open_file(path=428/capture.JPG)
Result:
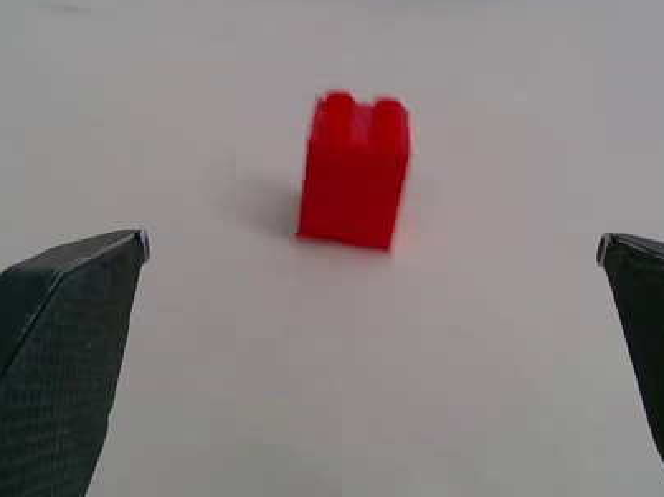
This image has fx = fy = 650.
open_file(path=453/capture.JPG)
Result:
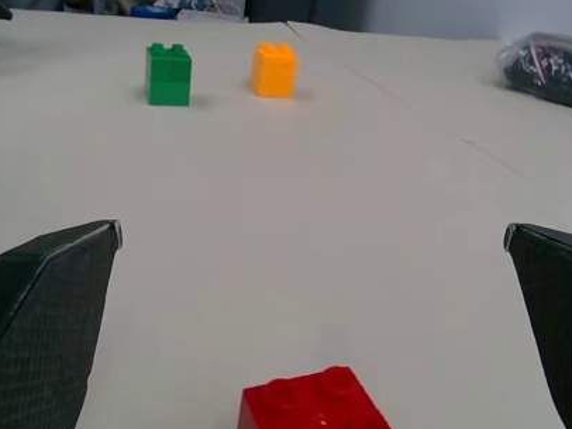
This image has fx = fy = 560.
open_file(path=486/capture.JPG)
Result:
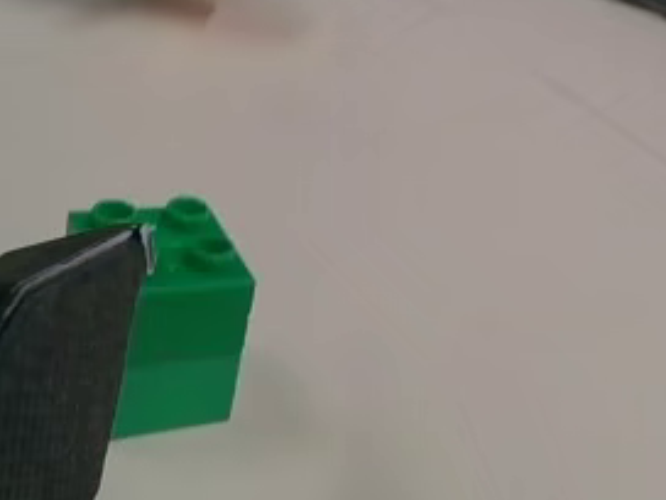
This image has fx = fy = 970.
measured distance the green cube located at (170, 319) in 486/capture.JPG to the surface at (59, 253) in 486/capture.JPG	10.7 centimeters
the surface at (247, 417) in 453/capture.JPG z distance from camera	14.0 centimeters
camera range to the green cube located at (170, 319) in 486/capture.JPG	19.4 centimeters
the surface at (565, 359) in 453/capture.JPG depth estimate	8.3 centimeters
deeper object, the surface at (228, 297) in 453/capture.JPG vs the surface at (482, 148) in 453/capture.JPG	the surface at (482, 148) in 453/capture.JPG
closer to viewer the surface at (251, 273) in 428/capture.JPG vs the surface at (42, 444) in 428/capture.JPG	the surface at (42, 444) in 428/capture.JPG
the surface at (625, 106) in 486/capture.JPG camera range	45.8 centimeters
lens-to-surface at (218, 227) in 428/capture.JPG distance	21.7 centimeters
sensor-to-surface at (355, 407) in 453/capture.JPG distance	14.1 centimeters
